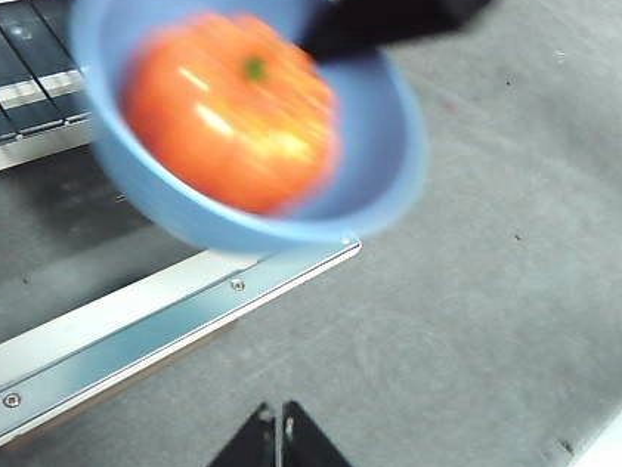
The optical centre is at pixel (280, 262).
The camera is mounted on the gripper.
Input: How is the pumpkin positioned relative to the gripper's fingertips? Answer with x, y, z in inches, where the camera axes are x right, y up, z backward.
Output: (-0.7, 3.4, -4.9)
